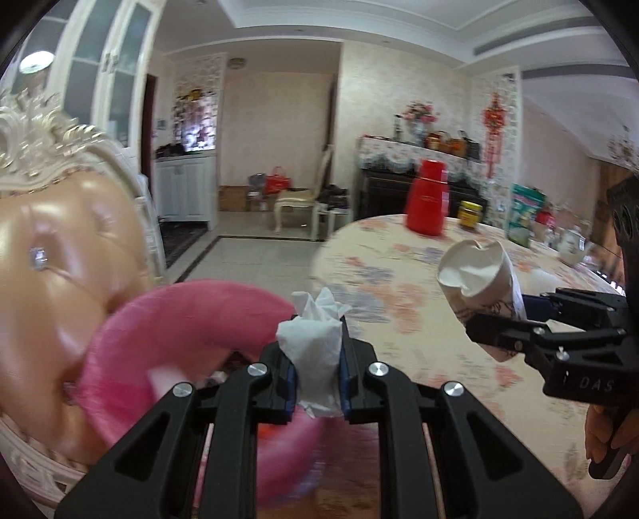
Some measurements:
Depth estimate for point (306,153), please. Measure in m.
Approx. 3.64 meters.
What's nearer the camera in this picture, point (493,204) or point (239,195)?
Point (493,204).
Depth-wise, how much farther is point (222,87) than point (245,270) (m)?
Approx. 0.39 meters.
